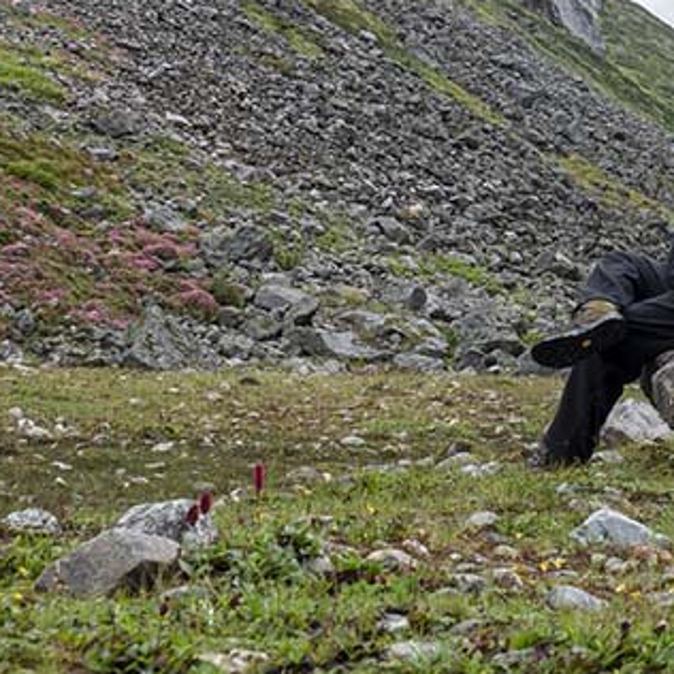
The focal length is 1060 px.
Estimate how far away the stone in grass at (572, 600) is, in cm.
576.6
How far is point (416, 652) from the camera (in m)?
5.000
